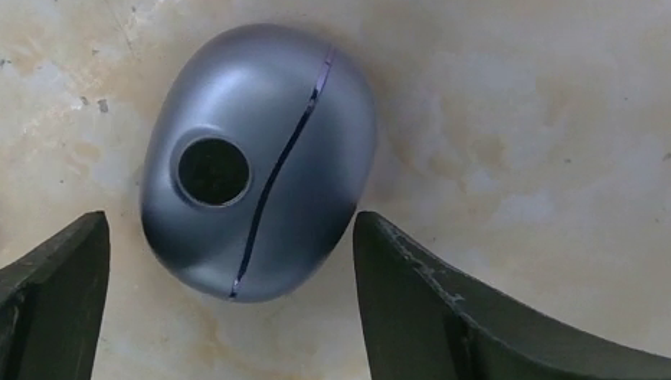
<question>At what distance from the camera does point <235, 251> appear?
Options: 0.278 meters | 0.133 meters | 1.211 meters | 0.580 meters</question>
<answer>0.133 meters</answer>
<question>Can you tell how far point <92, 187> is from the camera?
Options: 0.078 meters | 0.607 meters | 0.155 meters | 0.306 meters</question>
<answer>0.155 meters</answer>
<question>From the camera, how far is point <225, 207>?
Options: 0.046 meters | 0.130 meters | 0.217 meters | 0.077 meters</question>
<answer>0.130 meters</answer>
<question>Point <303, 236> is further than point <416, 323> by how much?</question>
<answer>0.033 meters</answer>
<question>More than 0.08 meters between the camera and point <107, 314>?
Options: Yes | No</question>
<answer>Yes</answer>
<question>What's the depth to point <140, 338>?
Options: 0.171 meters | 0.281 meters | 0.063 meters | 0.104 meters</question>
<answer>0.171 meters</answer>
